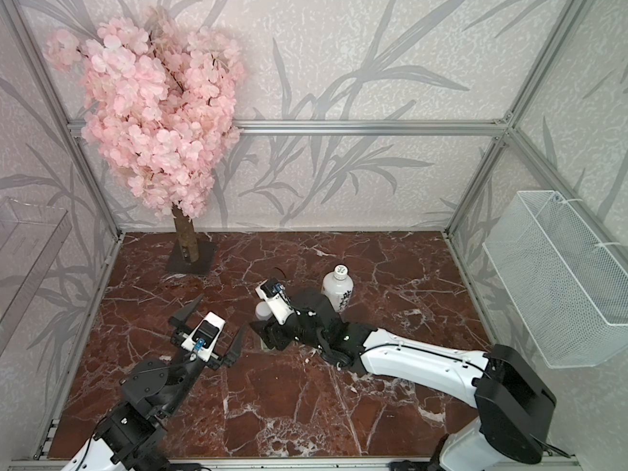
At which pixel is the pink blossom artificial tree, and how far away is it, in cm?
(175, 139), 65.0 cm
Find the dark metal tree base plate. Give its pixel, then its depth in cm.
(177, 263), 113.5 cm
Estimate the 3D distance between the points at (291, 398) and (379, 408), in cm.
21.3
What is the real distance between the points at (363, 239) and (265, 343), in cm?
63.3
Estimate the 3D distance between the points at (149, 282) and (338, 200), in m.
0.669
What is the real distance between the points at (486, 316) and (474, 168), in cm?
45.4
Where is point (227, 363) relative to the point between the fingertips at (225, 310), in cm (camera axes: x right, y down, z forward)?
0.8, 9.3, -3.0
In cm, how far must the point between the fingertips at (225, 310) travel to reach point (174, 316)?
10.3
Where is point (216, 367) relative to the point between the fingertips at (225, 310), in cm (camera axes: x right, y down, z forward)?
-0.8, 9.4, -5.4
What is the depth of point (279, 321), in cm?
71.9
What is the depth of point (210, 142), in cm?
75.1
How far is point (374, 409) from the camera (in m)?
0.852
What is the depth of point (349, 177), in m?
1.118
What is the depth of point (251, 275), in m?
1.114
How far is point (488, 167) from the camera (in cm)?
104.1
